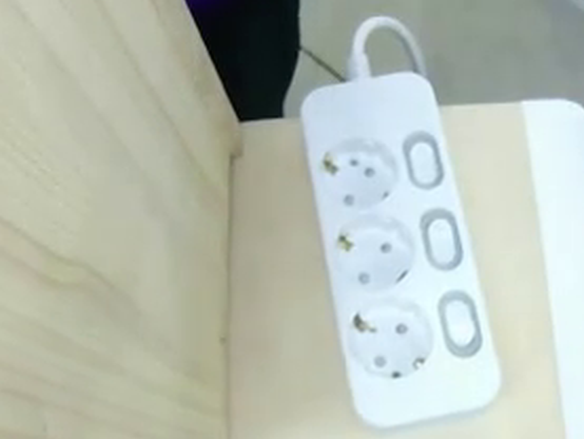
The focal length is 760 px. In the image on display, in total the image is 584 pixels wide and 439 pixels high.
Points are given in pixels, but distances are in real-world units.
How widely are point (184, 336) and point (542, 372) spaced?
0.589 feet

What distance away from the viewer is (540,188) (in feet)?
1.298

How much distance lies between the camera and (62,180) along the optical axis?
8.01 inches

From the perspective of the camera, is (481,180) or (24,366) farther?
(481,180)

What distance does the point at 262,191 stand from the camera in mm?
419

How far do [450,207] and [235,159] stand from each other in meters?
0.130

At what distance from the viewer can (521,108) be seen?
0.415m

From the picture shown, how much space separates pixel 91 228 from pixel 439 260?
0.589ft

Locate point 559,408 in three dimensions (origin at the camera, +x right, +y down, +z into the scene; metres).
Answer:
(0.133, 0.093, 0.353)

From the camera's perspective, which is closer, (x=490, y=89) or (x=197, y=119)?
(x=197, y=119)

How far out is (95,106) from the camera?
229 millimetres

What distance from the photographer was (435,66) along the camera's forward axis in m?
1.538

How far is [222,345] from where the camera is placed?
0.380 metres

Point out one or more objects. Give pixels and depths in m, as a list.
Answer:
- white power strip (399,250): 0.354 m

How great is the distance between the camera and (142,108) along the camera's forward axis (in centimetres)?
27.6

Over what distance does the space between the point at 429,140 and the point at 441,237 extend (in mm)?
52

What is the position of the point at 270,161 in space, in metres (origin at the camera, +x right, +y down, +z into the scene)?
(-0.012, -0.032, 0.425)
